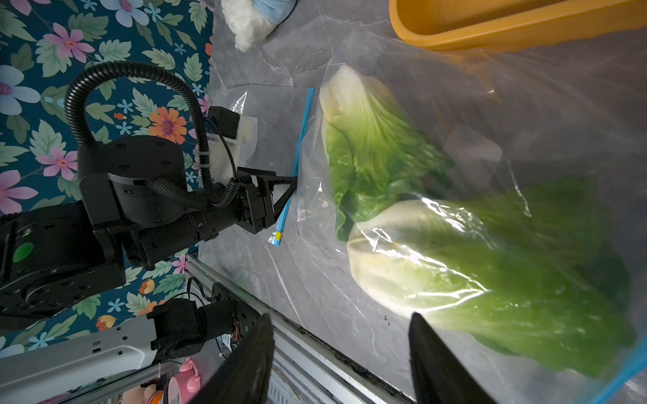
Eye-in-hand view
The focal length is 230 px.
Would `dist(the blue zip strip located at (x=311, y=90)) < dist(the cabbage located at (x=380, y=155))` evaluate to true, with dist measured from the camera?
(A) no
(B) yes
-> (A) no
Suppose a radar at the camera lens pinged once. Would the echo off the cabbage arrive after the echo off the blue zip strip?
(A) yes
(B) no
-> (B) no
